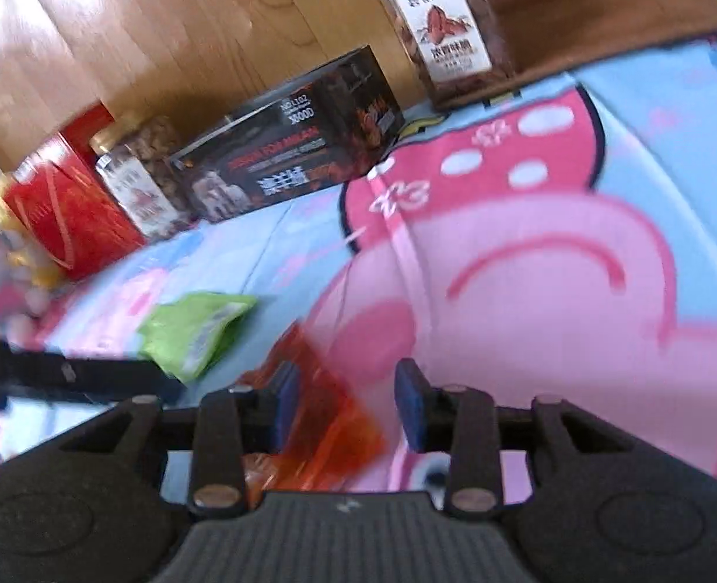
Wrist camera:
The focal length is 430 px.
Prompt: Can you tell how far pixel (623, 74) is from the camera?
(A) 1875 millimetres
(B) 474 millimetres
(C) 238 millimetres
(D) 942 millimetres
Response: C

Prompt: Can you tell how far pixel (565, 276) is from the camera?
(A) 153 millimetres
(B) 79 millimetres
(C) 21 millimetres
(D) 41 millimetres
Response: A

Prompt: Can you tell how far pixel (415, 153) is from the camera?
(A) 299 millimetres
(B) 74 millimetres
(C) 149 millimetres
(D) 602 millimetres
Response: A

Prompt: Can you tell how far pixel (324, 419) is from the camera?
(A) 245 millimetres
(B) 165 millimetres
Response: B

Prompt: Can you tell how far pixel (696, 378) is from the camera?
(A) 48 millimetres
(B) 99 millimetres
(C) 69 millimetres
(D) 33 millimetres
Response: B

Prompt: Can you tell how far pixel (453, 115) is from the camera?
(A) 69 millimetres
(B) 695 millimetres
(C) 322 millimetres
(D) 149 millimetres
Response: C

